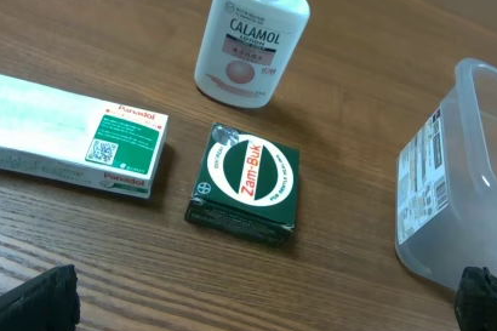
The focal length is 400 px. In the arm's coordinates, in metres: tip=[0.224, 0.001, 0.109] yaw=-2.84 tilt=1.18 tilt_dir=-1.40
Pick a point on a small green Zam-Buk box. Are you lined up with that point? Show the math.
Small green Zam-Buk box: at (246, 189)
Going straight down, the gripper lands: below the image
Offset right in the image ≈ 0.019 m
Offset up in the image ≈ 0.096 m
Image right, in the arm's axes = (cos(yaw), sin(yaw)) = (cos(-2.84), sin(-2.84)) = (-0.955, -0.297)
Image up, in the arm's axes = (-sin(yaw), cos(yaw)) = (0.297, -0.955)
Move = offset right * image right + offset up * image up = 0.019 * (-0.955, -0.297) + 0.096 * (0.297, -0.955) = (0.010, -0.097) m
Target = tip + move = (0.224, 0.001) + (0.010, -0.097) = (0.234, -0.096) m
Length of the move = sqrt(0.010^2 + (-0.097)^2) = 0.098 m
Lined up (within 0.02 m)? 0.098 >= 0.02, so no
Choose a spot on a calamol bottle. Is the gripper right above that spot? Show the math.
Calamol bottle: at (260, 11)
Going straight down, the gripper lands: below the image
Offset right in the image ≈ 0.005 m
Offset up in the image ≈ 0.186 m
Image right, in the arm's axes = (cos(yaw), sin(yaw)) = (cos(-2.84), sin(-2.84)) = (-0.955, -0.297)
Image up, in the arm's axes = (-sin(yaw), cos(yaw)) = (0.297, -0.955)
Move = offset right * image right + offset up * image up = 0.005 * (-0.955, -0.297) + 0.186 * (0.297, -0.955) = (0.050, -0.179) m
Target = tip + move = (0.224, 0.001) + (0.050, -0.179) = (0.274, -0.178) m
Length of the move = sqrt(0.050^2 + (-0.179)^2) = 0.186 m
Lined up (within 0.02 m)? 0.186 >= 0.02, so no
